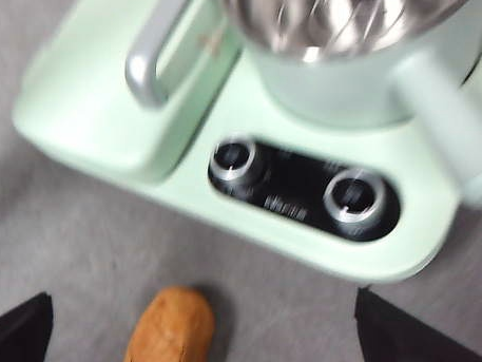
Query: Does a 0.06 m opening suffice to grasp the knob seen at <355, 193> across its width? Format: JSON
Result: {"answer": true}
